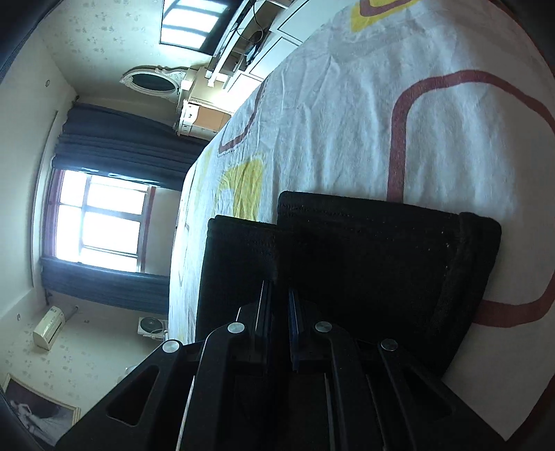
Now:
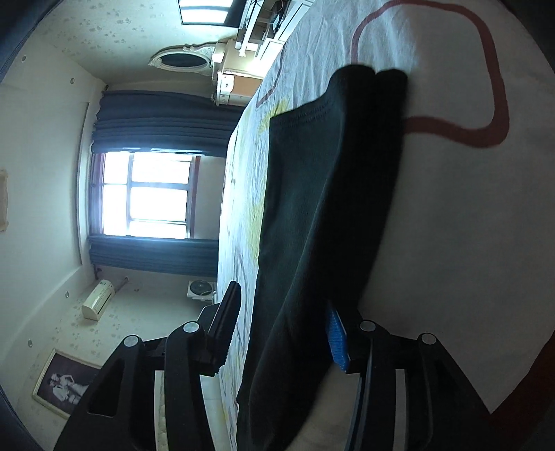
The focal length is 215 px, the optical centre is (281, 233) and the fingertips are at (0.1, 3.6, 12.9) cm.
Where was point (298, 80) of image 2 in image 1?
[282, 140]
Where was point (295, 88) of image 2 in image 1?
[277, 151]
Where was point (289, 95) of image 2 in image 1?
[266, 157]
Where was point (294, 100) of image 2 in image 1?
[275, 168]
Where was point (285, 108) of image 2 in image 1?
[259, 173]
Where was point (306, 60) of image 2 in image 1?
[298, 114]
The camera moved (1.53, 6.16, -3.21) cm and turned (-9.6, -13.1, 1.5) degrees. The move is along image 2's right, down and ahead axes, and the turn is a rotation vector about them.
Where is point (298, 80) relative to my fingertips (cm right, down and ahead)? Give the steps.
Same point in image 1: (282, 140)
Lens distortion: too large to triangulate
Estimated depth: about 23.0 cm
Right of the camera: about 2.2 cm
Down from the camera: about -20.3 cm
From the fingertips = (right, down, depth) - fingertips = (2.2, -20.3, 23.0) - (0.1, 3.6, 12.9) = (2.1, -23.9, 10.1) cm
Between the fingers? no
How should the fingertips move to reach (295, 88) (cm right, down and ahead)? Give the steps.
Same point in image 1: (277, 151)
Lens distortion: too large to triangulate
Estimated depth: about 23.8 cm
Right of the camera: about 1.8 cm
Down from the camera: about -19.3 cm
From the fingertips = (right, down, depth) - fingertips = (1.8, -19.3, 23.8) - (0.1, 3.6, 12.9) = (1.7, -22.9, 10.9) cm
Between the fingers? no
